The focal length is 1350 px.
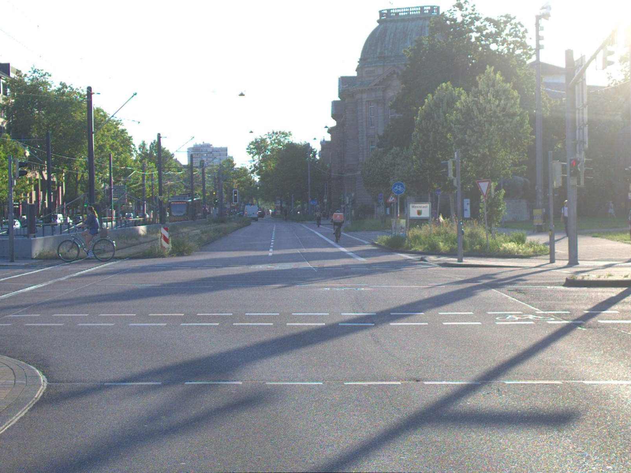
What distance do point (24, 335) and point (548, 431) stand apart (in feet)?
29.2

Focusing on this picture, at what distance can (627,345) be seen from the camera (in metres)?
15.4

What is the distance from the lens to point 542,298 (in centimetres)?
2337

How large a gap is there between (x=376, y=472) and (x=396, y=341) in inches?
313

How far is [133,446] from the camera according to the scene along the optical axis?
28.8ft

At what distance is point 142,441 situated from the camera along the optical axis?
9051 millimetres

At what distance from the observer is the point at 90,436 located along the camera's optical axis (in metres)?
9.40

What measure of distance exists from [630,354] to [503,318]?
4.79 meters

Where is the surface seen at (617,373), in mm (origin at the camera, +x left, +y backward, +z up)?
(-2878, -12898, -1294)

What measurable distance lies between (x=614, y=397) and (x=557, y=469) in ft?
10.6

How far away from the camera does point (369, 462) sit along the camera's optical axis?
8313 mm

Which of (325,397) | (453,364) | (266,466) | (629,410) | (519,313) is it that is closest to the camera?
(266,466)

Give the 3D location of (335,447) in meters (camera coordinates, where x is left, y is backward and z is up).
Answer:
(-0.13, -8.72, -1.36)

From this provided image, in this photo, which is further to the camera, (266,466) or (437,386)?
(437,386)

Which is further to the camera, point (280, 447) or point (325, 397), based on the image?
point (325, 397)

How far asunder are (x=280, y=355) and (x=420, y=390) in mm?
3079

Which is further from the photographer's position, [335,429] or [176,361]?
[176,361]

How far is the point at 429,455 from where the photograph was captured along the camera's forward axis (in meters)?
8.55

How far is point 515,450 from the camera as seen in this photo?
8729 millimetres

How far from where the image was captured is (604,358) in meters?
14.1

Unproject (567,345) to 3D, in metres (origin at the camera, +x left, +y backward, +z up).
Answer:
(-2.87, -15.39, -1.23)

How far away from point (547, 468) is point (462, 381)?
4.21 metres

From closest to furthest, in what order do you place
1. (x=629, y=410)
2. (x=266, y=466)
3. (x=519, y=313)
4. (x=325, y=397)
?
(x=266, y=466)
(x=629, y=410)
(x=325, y=397)
(x=519, y=313)
